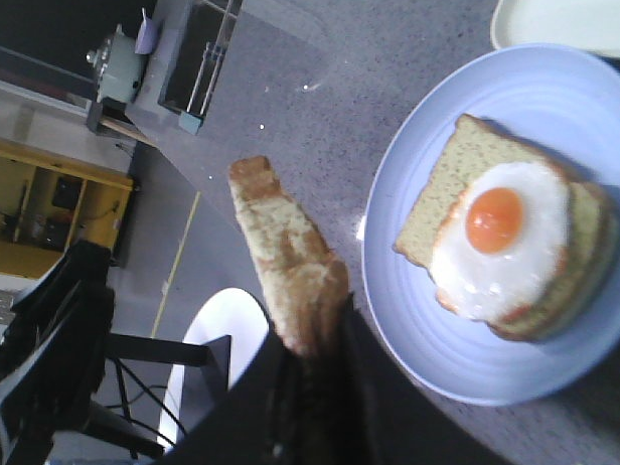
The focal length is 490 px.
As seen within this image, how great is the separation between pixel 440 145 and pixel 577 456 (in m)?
0.218

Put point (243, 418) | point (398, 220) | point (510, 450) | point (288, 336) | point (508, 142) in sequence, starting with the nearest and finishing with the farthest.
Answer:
point (243, 418)
point (288, 336)
point (510, 450)
point (508, 142)
point (398, 220)

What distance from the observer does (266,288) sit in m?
0.107

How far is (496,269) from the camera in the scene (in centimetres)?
27.3

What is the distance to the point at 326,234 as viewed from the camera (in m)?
0.497

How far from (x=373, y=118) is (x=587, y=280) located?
0.272 meters

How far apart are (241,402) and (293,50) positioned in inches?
26.22

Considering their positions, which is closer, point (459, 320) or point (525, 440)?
point (525, 440)

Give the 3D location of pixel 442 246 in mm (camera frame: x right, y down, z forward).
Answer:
(83, 8, 312)

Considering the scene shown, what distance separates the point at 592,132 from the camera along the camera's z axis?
11.03 inches

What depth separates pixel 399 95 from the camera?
17.81 inches

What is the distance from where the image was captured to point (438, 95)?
0.359 m

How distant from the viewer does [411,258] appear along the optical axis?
0.347 m

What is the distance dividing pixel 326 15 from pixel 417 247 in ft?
1.323

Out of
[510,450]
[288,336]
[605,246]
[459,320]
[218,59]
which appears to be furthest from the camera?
[218,59]

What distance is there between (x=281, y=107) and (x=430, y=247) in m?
0.398

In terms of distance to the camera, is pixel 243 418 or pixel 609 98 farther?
pixel 609 98

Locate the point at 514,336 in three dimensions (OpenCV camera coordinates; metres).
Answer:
(0.113, 0.058, 0.278)

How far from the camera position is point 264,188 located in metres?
0.133

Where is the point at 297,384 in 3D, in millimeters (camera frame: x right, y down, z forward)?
(-2, 29, 95)

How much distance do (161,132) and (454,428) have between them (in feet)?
4.296

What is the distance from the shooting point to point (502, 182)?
284mm

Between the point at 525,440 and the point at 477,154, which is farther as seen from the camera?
the point at 477,154
